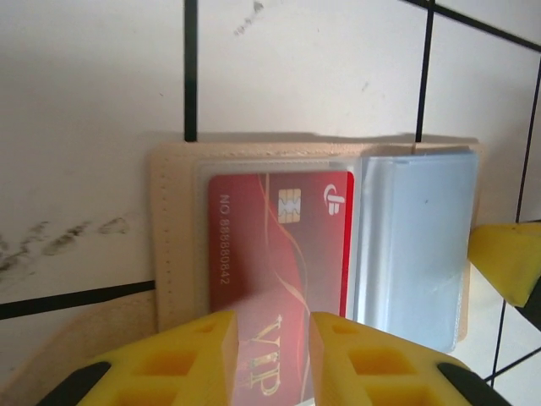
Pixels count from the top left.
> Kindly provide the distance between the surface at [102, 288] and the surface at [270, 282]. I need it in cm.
4.9
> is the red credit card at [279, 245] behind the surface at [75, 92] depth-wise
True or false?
true
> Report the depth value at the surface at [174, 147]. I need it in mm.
92
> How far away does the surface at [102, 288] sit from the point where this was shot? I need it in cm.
8.8
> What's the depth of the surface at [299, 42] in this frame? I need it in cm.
10.7
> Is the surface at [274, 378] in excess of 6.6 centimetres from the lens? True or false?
true
